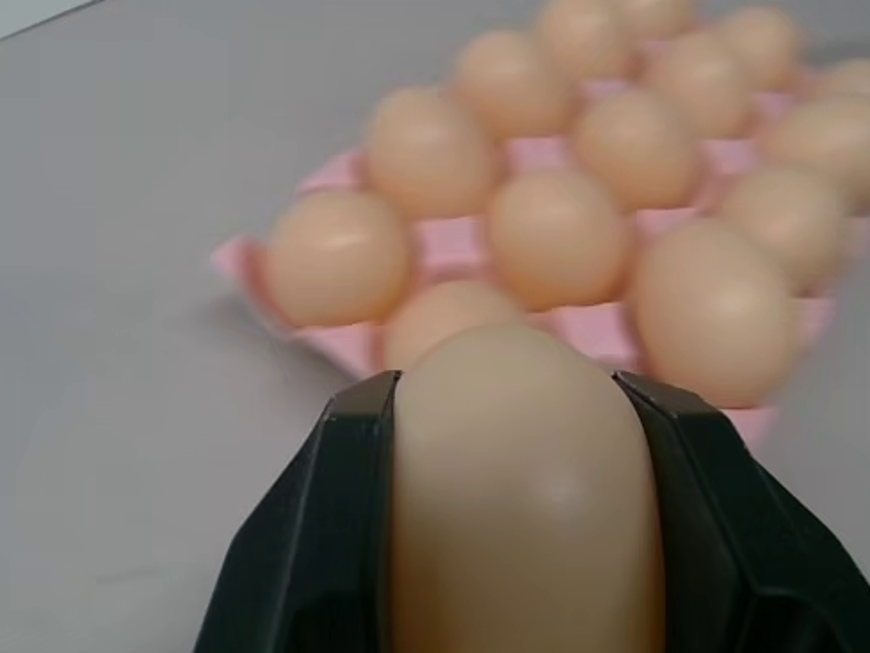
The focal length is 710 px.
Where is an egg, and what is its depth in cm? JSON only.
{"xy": [716, 317], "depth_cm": 16.5}
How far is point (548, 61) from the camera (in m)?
0.241
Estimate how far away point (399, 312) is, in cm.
17.2
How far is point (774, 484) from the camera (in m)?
0.069
